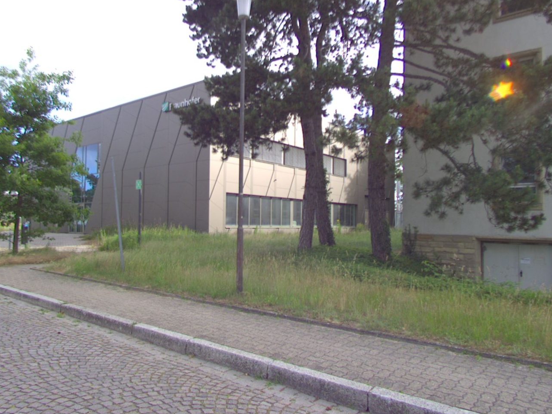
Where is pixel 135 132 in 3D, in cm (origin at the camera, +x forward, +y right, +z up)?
(3075, -1033, 533)

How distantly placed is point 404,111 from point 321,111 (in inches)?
121

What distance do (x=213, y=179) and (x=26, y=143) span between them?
12.7 metres

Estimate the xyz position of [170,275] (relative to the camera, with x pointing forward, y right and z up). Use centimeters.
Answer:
(910, -229, -143)

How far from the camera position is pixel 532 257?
1661 cm

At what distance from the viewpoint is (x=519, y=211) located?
37.3ft

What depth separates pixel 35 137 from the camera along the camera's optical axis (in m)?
14.8

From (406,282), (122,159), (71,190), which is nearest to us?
(406,282)

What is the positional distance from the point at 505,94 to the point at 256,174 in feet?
66.2

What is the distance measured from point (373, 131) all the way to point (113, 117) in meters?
27.9

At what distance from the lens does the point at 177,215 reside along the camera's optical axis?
27.5 meters

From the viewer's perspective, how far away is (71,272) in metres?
10.5

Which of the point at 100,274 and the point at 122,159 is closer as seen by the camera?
the point at 100,274

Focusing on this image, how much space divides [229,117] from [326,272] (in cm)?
500

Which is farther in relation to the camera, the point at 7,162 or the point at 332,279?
the point at 7,162

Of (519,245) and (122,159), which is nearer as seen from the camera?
(519,245)

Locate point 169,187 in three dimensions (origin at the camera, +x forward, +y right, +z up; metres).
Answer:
(28.17, -7.14, 1.24)

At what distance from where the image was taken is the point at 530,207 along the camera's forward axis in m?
10.2

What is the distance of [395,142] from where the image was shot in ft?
30.0

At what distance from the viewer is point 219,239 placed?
880 inches

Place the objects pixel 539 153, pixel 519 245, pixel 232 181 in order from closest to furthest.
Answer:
pixel 539 153 < pixel 519 245 < pixel 232 181

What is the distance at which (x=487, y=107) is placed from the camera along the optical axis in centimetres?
1025

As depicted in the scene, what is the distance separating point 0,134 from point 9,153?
75 cm
